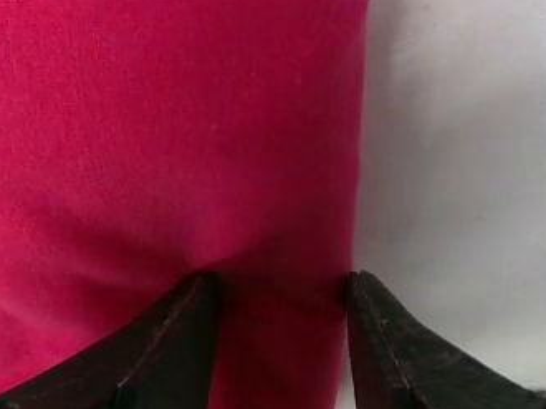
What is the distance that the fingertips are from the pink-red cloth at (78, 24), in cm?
7.1 cm
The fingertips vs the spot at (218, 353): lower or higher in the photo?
higher
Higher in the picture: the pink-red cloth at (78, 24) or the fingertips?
the pink-red cloth at (78, 24)
